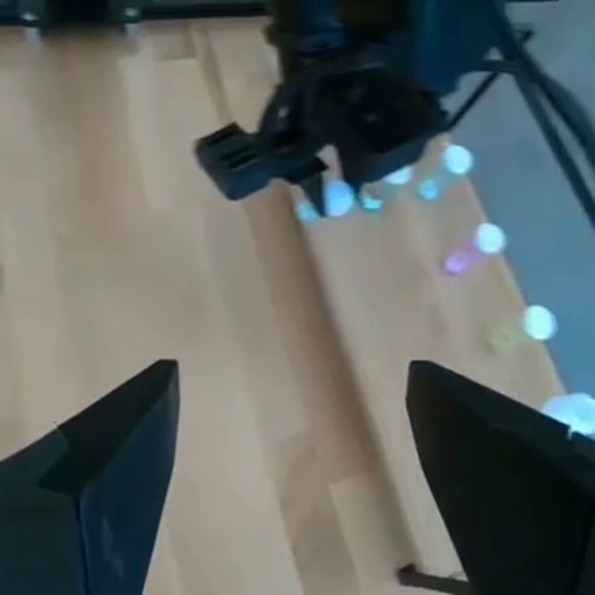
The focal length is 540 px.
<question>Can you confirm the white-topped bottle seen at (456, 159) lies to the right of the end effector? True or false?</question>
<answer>true</answer>
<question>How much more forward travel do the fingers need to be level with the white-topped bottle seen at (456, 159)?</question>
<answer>40.4 centimeters along the approach axis.</answer>
